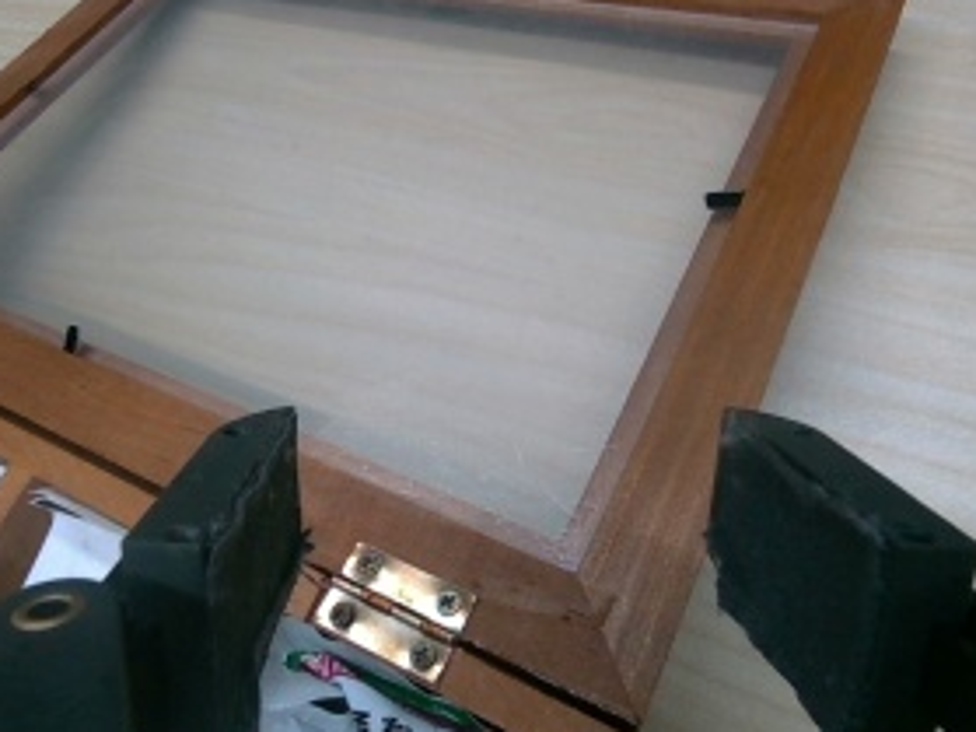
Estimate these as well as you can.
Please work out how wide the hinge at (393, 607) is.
The estimated width of the hinge at (393, 607) is 1.5cm.
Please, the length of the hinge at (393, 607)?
Along its longest axis, the hinge at (393, 607) measures 2.3cm.
